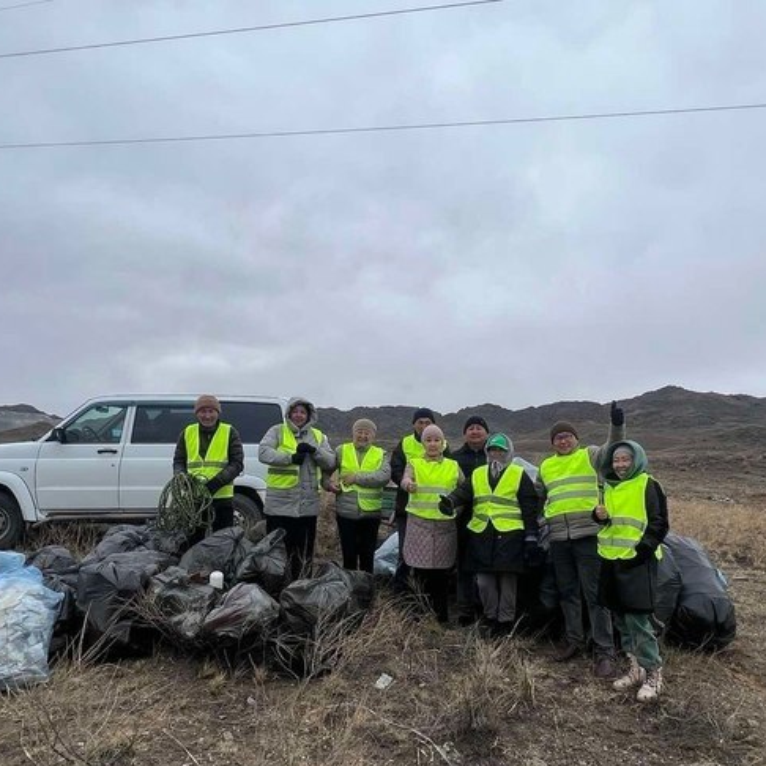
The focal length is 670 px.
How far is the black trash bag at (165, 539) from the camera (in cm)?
535.2
